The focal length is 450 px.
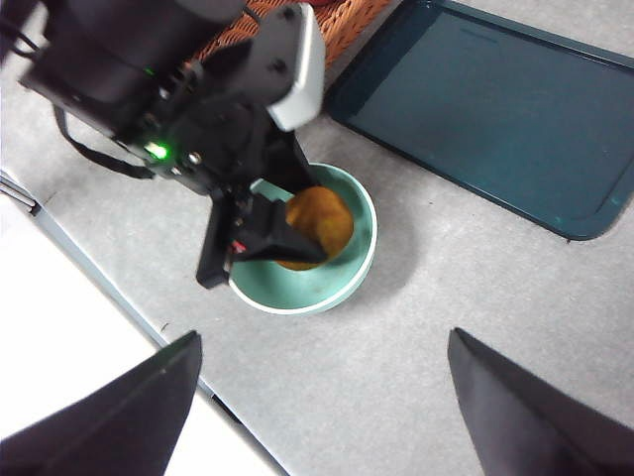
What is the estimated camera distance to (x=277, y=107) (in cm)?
21.5

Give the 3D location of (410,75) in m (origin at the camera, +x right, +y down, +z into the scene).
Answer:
(0.081, -0.151, 0.421)

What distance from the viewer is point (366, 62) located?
1.447 feet

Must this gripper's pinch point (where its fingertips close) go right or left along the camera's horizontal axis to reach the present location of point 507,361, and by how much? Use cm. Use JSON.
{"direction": "right", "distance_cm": 4.0}

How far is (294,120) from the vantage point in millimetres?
225

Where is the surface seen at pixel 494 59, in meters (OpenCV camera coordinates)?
(0.153, -0.159, 0.403)

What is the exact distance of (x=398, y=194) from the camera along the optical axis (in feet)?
1.24

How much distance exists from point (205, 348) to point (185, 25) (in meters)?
0.26

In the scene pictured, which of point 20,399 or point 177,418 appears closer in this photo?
point 177,418

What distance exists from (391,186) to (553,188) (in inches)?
4.88

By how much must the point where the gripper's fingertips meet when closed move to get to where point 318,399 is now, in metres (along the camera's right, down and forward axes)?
(-0.006, 0.091, 0.208)

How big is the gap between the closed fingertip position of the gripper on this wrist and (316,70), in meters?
0.15

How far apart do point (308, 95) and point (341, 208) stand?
0.12 m

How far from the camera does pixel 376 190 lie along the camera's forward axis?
0.39 meters

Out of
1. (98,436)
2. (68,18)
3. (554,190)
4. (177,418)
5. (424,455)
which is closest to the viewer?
(98,436)

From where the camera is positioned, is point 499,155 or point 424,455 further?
point 499,155

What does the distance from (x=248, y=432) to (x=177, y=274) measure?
0.15 metres

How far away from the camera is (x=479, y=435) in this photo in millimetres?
103

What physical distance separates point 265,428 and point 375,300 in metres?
0.13

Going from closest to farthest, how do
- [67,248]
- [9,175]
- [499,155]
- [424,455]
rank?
[424,455], [499,155], [67,248], [9,175]

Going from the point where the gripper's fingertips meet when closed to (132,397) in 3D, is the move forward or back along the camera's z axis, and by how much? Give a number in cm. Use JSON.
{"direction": "back", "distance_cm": 3.6}

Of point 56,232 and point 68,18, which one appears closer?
point 68,18

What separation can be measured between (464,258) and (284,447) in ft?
0.63

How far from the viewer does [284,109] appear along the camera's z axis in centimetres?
21.7

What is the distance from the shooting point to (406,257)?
1.166ft

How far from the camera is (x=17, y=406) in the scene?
0.40 m

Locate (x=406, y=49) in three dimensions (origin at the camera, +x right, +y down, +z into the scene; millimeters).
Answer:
(79, -182, 435)
